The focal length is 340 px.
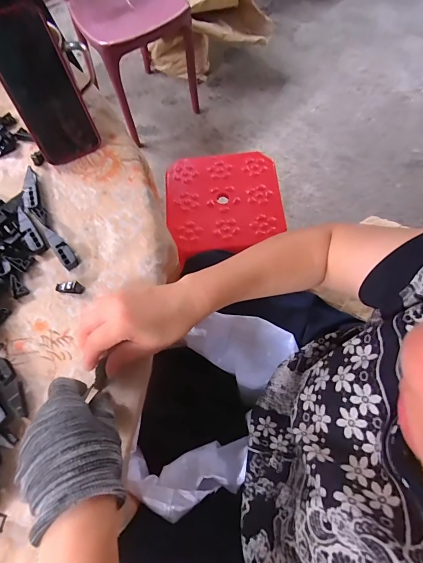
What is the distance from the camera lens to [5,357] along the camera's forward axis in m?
0.349

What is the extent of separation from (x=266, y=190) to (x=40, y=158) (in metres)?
0.506

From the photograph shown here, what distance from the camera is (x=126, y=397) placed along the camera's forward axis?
13.27 inches

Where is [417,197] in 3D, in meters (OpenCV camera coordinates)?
(0.773, -0.317, 1.282)

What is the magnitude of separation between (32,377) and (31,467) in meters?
0.125

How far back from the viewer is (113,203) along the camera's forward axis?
1.376 feet

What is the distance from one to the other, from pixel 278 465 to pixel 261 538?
3.13 inches

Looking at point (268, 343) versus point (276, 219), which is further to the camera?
point (276, 219)

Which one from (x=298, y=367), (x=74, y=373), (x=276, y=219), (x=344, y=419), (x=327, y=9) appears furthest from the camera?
(x=327, y=9)

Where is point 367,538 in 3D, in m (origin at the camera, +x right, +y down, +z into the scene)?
(0.097, 0.160, 0.216)

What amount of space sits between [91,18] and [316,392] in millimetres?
1194

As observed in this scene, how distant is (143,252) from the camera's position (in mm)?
396

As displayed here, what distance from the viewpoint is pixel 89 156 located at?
1.449 feet

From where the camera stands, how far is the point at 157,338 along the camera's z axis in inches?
12.53

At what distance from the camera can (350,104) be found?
1.490m

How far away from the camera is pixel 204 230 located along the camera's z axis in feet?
2.498

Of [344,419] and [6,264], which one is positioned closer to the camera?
[344,419]

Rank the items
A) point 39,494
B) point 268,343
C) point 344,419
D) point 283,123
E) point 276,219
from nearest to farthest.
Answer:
point 39,494, point 344,419, point 268,343, point 276,219, point 283,123

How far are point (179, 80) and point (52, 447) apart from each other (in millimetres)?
1532

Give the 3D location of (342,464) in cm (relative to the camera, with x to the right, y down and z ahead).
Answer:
(10.6, 14.8, 27.9)

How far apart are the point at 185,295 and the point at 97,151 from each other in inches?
9.99

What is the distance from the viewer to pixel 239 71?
1.396 metres
